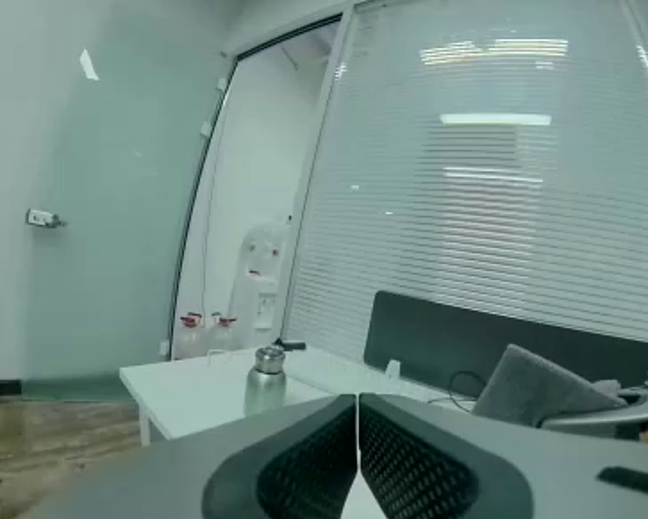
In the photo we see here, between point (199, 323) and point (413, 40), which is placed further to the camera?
point (199, 323)

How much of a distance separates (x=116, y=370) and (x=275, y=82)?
276.1 cm

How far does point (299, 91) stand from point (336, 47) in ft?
5.906

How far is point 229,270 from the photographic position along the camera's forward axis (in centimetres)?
234.6

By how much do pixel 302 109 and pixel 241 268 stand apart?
185.4 cm

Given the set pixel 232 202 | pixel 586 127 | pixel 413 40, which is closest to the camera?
pixel 586 127

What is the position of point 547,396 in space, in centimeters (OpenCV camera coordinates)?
(17.4, 11.0, 15.6)

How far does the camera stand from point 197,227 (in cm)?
203.5

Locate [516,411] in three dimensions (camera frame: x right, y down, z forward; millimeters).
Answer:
(156, 126, 170)

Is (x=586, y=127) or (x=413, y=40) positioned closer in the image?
(x=586, y=127)

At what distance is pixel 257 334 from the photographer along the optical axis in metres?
2.364

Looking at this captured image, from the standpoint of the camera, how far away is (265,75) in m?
2.312

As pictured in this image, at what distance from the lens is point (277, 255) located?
8.154ft

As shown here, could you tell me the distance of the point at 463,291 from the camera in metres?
0.718

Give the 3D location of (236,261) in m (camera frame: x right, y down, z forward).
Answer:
(-0.788, 0.014, 2.400)

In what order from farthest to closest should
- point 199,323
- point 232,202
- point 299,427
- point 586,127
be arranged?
point 232,202 → point 199,323 → point 586,127 → point 299,427

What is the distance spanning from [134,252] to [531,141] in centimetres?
198.5

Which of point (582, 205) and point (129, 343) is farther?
point (129, 343)

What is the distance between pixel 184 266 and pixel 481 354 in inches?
68.49

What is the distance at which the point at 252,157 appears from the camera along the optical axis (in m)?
2.392

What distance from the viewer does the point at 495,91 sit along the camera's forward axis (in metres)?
0.715

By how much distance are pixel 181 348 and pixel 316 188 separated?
5.141 feet

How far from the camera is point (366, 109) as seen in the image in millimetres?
989
